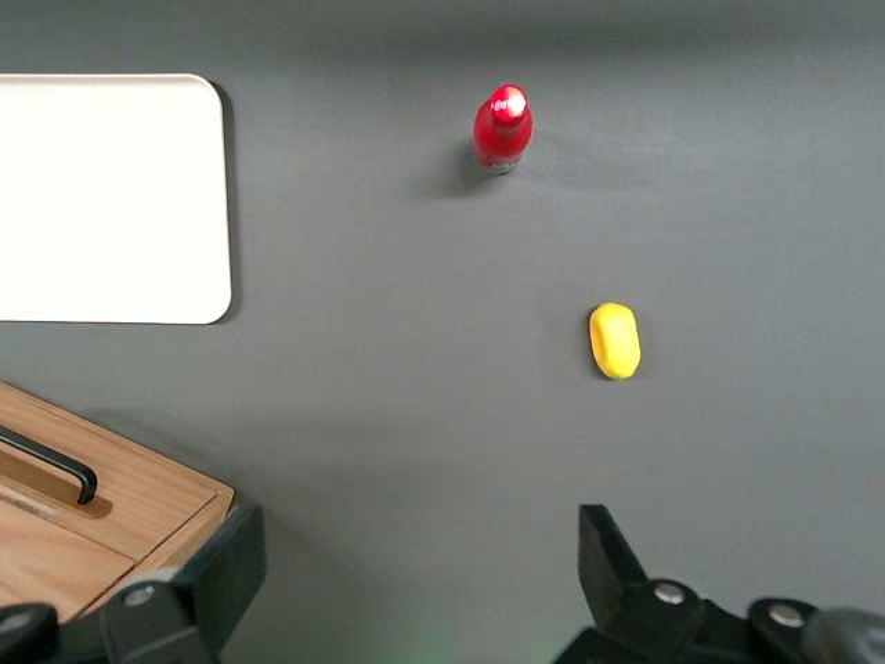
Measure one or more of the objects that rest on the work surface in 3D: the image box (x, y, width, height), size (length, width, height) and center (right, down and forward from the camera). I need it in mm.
- red bottle: [474, 84, 60, 90]; [55, 45, 147]; [52, -177, 492] mm
- yellow block: [589, 303, 51, 76]; [77, 45, 44]; [180, 9, 565] mm

